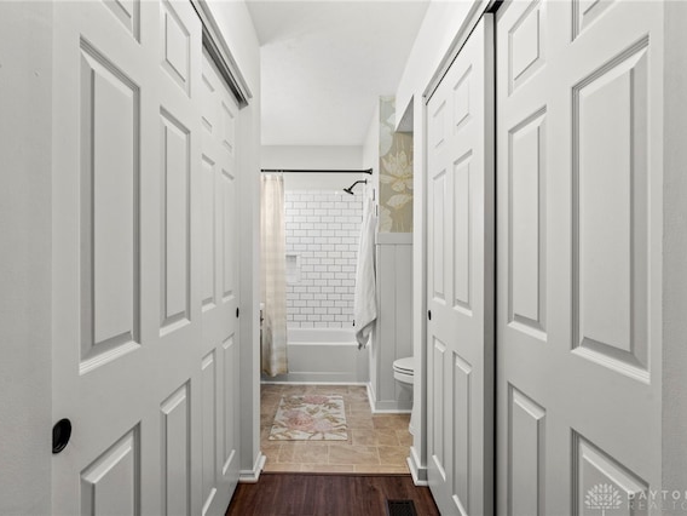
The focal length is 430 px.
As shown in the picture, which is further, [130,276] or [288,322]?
[288,322]

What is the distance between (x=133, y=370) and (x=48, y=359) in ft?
1.18

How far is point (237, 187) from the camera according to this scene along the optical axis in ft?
7.15

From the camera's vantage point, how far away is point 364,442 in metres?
2.82

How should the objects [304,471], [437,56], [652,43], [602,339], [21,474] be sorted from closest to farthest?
1. [21,474]
2. [652,43]
3. [602,339]
4. [437,56]
5. [304,471]

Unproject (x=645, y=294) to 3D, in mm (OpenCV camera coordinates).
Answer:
(554, 68, 806)

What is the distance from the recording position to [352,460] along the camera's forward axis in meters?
2.55

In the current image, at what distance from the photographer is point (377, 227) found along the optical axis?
346 centimetres

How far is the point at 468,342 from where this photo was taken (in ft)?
5.38

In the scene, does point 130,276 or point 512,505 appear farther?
point 512,505

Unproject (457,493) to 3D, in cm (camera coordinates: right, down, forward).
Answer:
(47, 96, 177)

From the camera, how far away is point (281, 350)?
4.03m

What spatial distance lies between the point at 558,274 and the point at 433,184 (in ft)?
3.87

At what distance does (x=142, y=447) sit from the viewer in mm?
1059

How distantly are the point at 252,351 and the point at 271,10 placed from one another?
1.76m

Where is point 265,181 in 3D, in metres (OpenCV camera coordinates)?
(-0.76, -0.75, 4.17)

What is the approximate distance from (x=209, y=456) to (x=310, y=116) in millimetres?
2977

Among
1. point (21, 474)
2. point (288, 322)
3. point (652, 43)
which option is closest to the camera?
point (21, 474)

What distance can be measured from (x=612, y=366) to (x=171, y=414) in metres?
1.14

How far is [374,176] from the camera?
3678mm

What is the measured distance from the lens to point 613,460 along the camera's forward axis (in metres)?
0.89

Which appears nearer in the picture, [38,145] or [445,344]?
[38,145]

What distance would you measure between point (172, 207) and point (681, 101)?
3.79 feet
